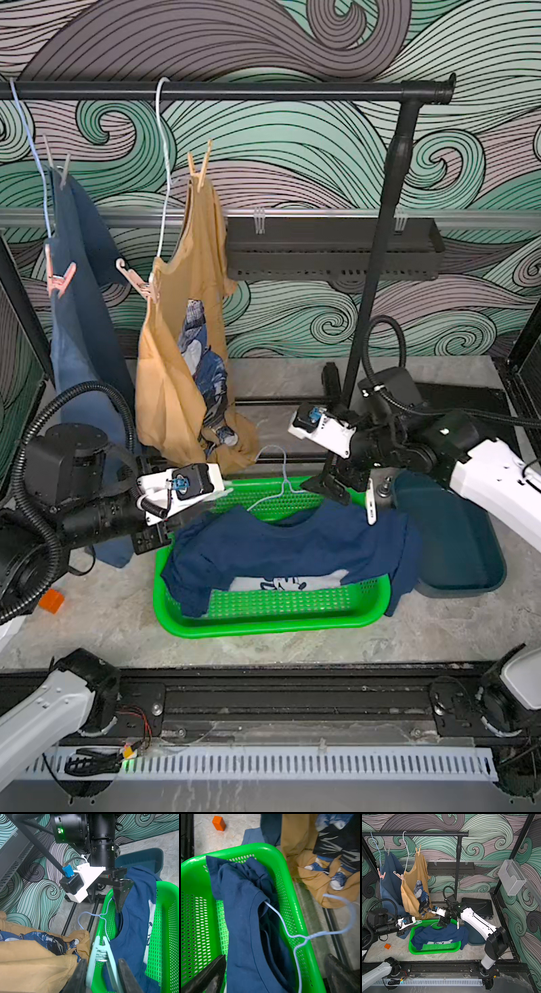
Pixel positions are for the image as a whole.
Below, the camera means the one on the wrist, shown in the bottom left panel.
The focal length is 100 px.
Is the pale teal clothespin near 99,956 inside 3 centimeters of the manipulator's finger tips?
Yes.
